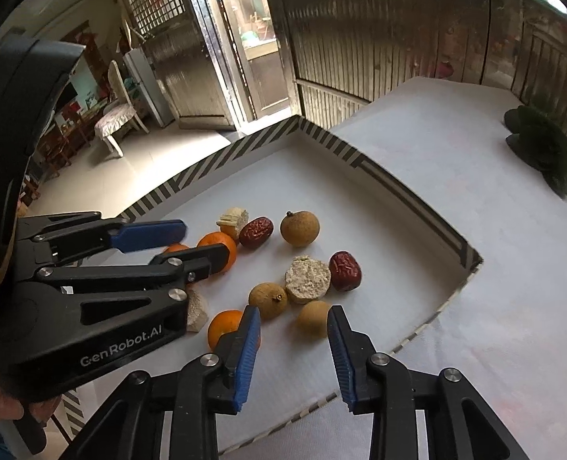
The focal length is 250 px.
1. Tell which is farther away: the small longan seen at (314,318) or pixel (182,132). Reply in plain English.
Pixel (182,132) is the farther one.
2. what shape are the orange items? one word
round
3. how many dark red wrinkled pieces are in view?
two
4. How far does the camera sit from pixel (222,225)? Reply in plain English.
Maybe 18.4 centimeters.
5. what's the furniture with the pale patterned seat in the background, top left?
a chair
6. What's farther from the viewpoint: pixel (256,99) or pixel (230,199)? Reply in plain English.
My answer is pixel (256,99).
